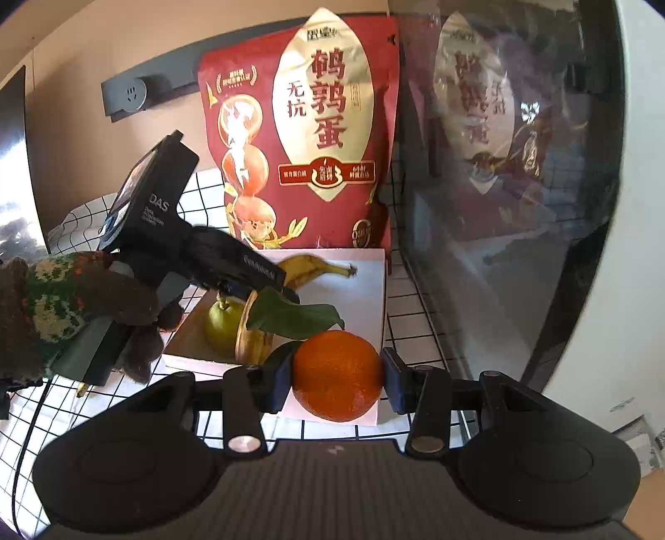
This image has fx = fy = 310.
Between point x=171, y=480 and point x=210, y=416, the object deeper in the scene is point x=210, y=416.
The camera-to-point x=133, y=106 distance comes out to 37.1 centimetres.
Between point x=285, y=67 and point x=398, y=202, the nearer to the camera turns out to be point x=285, y=67.
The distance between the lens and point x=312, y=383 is 11.7 centimetres.
